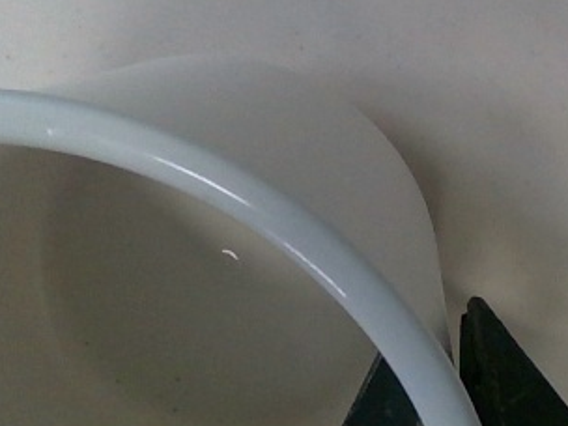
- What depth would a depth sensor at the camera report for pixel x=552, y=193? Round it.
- 15 cm or so.
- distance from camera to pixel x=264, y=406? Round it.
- I'd say 16 cm.
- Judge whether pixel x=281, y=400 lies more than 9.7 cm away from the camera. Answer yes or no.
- Yes
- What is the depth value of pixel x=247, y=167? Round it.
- Roughly 6 cm from the viewpoint.
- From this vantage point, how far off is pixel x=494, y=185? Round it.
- Close to 15 cm.
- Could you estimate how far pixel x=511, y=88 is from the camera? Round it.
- Depth: 15 cm.
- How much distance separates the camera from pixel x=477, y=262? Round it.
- 16 cm, roughly.
